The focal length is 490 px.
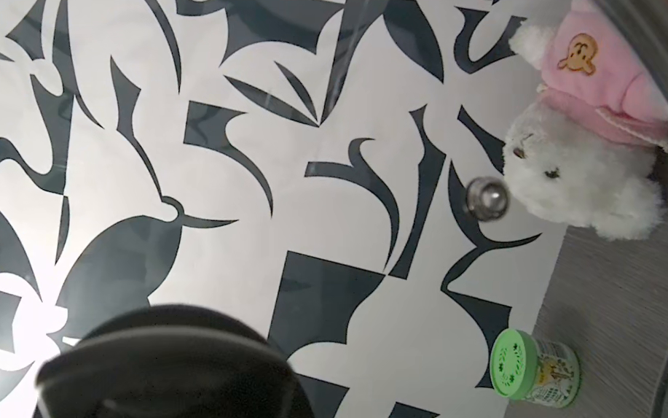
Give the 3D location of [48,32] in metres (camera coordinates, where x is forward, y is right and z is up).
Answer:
(0.608, -0.398, 0.236)

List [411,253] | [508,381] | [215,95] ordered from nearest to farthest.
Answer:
[508,381] → [215,95] → [411,253]

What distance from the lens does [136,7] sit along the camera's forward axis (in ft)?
2.040

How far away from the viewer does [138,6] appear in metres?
0.622

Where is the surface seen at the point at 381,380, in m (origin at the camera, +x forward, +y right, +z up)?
(0.740, 0.056, -0.225)

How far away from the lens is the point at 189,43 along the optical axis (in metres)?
0.638

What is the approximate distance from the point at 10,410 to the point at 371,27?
76.3 cm

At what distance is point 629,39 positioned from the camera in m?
0.141

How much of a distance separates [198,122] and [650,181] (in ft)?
1.553

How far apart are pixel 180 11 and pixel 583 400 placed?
60.9cm

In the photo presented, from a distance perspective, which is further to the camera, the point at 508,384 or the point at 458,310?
the point at 458,310

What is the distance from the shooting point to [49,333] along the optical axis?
667 millimetres

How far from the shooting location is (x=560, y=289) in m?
0.644

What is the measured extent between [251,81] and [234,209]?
165mm

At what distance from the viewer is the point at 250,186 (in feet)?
2.223

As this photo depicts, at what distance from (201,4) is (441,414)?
62.0cm

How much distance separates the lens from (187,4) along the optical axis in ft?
2.073

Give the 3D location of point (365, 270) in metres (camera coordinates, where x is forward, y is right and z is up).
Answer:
(0.715, 0.033, -0.079)

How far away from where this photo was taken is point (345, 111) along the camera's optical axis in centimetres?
68.1

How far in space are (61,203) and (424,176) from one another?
50.8 centimetres

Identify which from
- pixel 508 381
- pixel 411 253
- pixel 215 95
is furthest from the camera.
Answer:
pixel 411 253

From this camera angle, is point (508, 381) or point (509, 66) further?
point (509, 66)

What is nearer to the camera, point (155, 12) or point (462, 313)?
point (155, 12)
